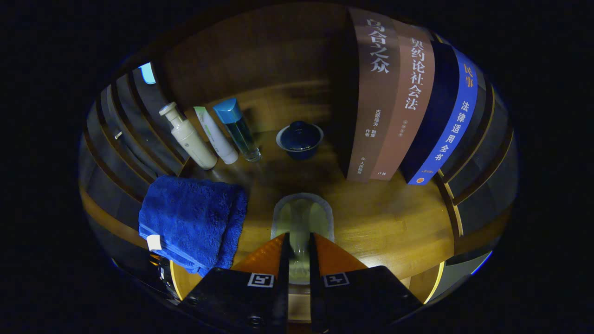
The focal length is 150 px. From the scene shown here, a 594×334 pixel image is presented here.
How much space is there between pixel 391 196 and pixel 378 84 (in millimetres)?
181

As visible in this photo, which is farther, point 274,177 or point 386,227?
point 274,177

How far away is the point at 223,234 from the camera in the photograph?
0.544 feet

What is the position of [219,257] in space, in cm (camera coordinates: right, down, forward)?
(-10.6, 12.7, 14.7)

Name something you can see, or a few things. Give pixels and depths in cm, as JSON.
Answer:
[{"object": "folded blue towel", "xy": [192, 222], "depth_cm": 14.8}, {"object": "blue cap", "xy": [229, 112], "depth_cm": 18.1}, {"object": "dark blue lidded bowl", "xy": [300, 138], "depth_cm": 23.0}, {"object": "cream pump bottle", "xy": [188, 137], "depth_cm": 21.5}, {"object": "white tube", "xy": [216, 135], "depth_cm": 22.8}, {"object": "wooden countertop", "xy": [385, 227], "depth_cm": 17.3}]

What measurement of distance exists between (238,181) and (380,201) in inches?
9.54

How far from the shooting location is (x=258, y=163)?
283mm

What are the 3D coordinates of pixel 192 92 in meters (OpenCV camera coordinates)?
(-0.243, -0.207, 0.226)

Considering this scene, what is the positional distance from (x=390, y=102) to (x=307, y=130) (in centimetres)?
14.9

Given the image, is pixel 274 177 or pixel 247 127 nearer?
pixel 247 127

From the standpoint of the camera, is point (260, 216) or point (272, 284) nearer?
point (272, 284)

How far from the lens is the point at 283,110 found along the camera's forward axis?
295 millimetres

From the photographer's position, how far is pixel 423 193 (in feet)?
0.62

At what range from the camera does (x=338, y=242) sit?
173mm

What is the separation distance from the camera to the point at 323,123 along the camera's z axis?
32.2 centimetres

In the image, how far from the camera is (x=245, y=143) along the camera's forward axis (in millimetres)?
243

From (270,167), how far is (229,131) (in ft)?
0.34

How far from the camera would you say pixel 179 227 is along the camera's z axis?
142 millimetres
